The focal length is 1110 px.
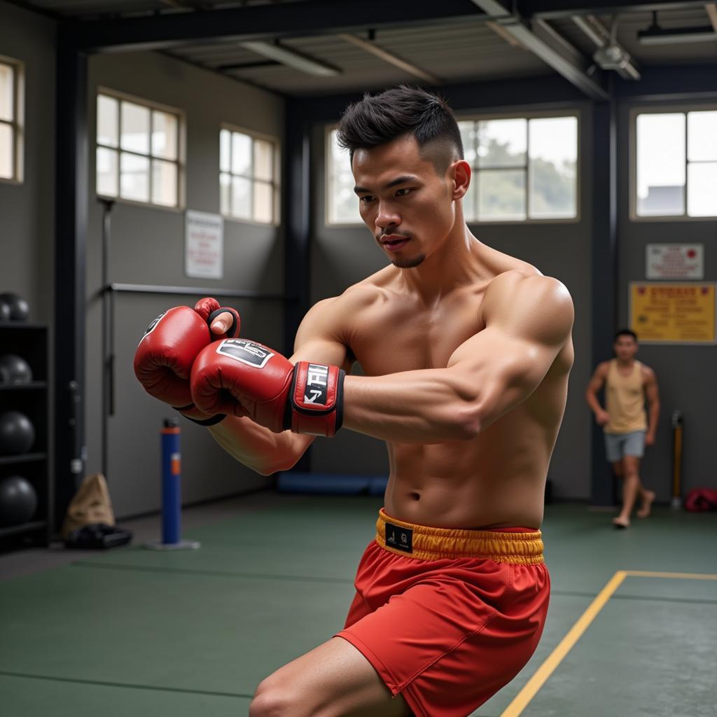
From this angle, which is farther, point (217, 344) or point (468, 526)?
point (468, 526)

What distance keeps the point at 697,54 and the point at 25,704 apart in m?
8.12

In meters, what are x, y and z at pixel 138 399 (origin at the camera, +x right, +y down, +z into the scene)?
(-1.88, 0.35, 9.50)

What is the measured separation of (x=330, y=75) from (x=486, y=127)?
5.69 ft

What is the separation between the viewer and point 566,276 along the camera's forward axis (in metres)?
10.9

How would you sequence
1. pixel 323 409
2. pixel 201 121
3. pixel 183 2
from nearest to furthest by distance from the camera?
pixel 323 409, pixel 183 2, pixel 201 121

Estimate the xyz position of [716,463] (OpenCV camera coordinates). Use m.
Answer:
(3.39, 0.99, 10.49)

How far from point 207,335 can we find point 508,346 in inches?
23.9

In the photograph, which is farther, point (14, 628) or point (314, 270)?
point (314, 270)

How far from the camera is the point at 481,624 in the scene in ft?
7.75

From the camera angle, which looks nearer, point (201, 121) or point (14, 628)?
point (14, 628)

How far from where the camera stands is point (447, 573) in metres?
2.41

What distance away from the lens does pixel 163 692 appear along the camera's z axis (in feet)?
15.2

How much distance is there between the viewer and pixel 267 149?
1152 cm

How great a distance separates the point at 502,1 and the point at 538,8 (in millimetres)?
389

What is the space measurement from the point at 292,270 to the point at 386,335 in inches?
363

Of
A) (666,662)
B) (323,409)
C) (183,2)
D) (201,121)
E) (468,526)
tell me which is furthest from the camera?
(201,121)

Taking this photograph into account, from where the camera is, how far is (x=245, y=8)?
8.00 metres

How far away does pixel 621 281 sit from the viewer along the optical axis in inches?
423

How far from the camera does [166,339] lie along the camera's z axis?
2.16 metres

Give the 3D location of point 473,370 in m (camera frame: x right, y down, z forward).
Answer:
(0.22, 0.02, 2.07)

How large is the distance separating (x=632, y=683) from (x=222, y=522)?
16.9 ft

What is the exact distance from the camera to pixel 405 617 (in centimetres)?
229
